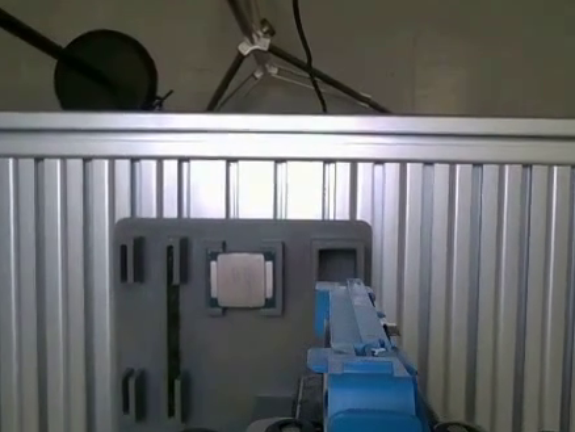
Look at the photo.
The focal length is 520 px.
The z-distance from the camera to the point at column 127, row 141 is 428 mm.
The z-distance from the camera to the point at column 299, row 3 is 1207 mm.
The range from the camera to the point at column 290, row 8 is 1208 mm.
Of the pair the point at column 511, row 361 and the point at column 563, row 108, the one farther out is the point at column 563, row 108.
The Euclidean distance from the point at column 299, row 3 to the point at column 511, row 361 measures 1010 mm.
The depth of the point at column 288, row 170 is 424 mm.
In camera coordinates, the point at column 124, row 420 has a depth of 401 mm.
